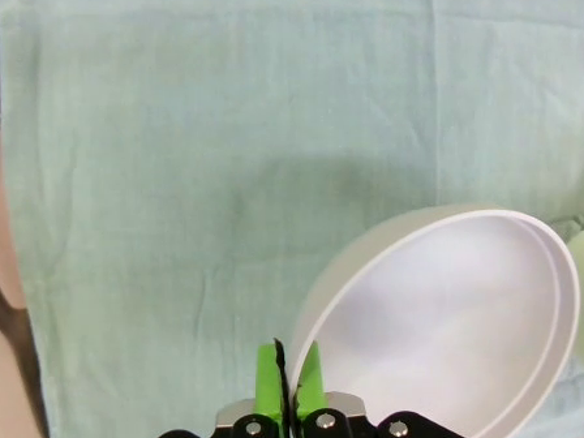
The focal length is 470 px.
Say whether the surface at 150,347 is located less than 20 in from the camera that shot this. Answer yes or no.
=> Yes.
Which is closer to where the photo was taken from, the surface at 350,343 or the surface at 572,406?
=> surface at 350,343
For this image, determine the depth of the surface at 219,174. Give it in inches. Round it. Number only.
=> 8
